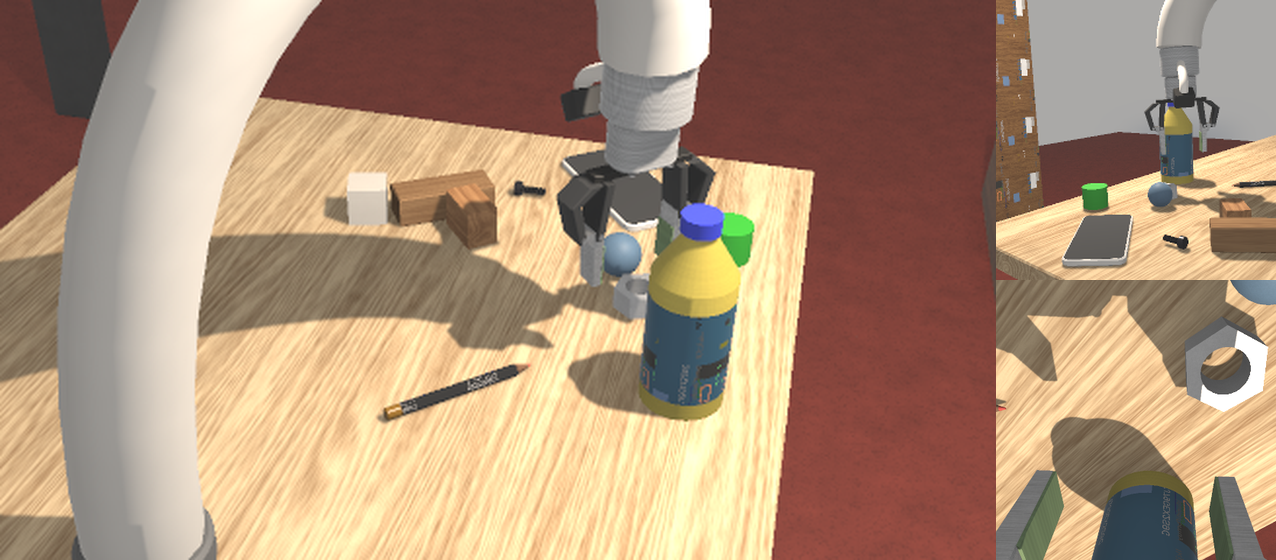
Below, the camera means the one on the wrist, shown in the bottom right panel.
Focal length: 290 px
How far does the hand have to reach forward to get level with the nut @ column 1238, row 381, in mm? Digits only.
59
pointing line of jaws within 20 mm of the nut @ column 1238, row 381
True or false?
False.
